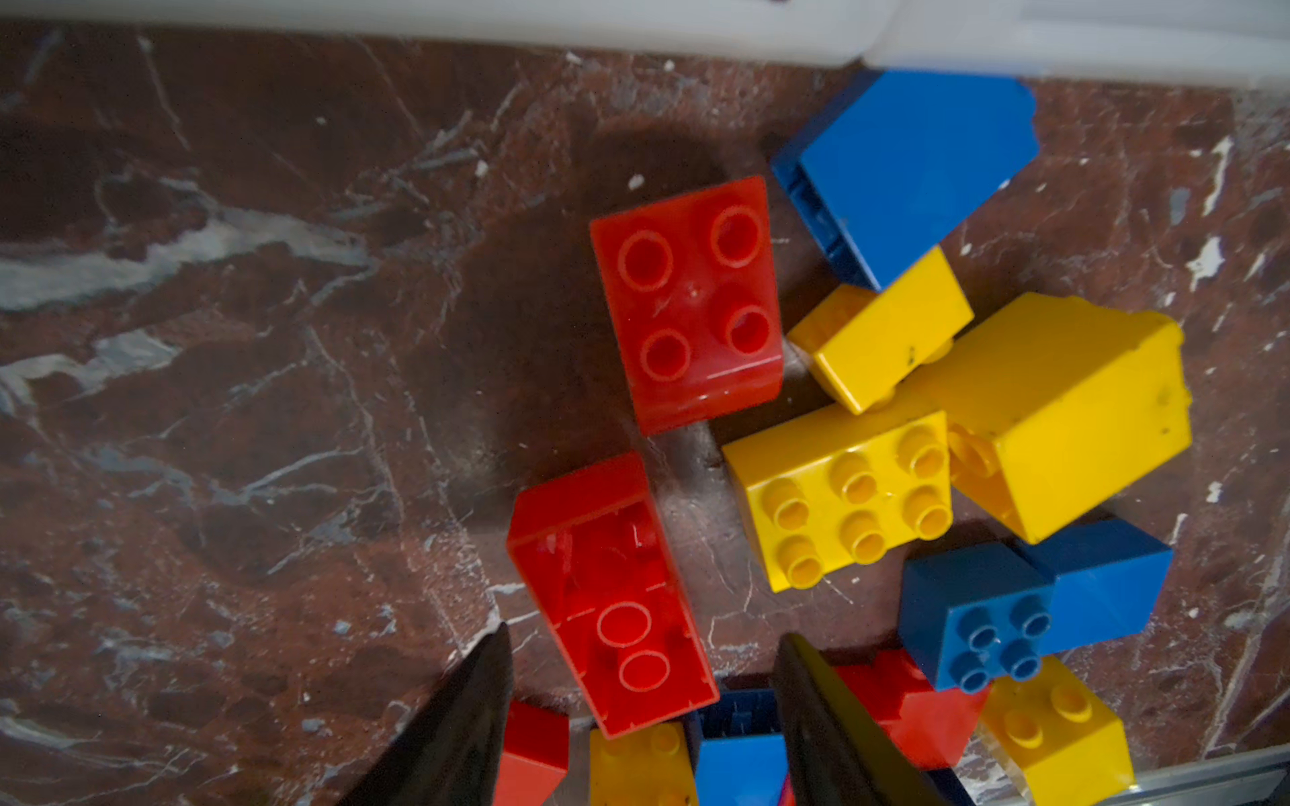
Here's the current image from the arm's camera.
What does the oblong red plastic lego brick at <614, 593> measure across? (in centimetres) 3.1
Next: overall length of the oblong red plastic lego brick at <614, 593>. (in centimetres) 6.6
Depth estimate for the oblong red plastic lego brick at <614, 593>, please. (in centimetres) 10.5
